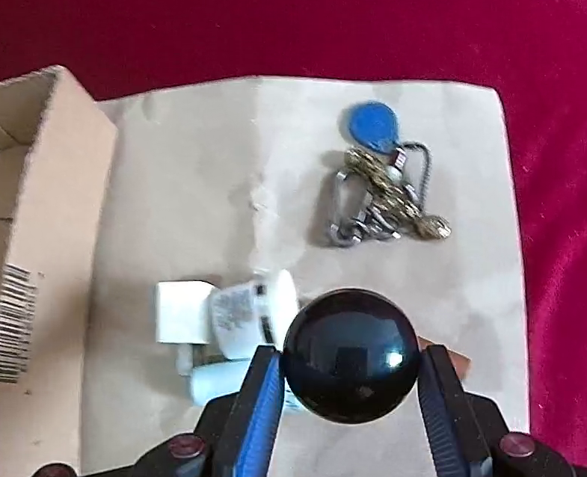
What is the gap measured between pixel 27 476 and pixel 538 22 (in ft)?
1.315

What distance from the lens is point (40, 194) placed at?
7.55 inches

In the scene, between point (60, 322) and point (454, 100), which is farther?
point (454, 100)

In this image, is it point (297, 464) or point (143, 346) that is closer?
point (297, 464)

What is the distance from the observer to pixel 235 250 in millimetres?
239

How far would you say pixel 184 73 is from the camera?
0.281 m

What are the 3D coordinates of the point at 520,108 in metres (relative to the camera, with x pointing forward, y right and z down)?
(0.241, 0.133, -0.078)

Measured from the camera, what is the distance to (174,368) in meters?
0.224

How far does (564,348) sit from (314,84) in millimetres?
202

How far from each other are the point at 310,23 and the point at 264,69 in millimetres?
48

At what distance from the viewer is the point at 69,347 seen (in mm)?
213

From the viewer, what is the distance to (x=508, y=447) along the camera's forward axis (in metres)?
0.070

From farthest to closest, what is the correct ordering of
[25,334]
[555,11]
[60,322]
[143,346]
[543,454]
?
[555,11]
[143,346]
[60,322]
[25,334]
[543,454]

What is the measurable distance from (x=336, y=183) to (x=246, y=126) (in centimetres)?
6.2

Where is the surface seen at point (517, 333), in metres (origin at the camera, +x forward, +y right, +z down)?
(0.204, 0.109, 0.047)

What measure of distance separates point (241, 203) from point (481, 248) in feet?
0.420

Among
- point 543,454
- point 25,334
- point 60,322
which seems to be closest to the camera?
point 543,454

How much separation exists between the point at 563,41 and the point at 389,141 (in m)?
0.154

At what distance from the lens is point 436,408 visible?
95mm

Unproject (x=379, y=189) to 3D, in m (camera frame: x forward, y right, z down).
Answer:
(0.235, 0.044, -0.025)

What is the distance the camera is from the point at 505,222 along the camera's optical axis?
0.222 m

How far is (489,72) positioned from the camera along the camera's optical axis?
9.90 inches

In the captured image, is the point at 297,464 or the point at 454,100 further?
the point at 454,100
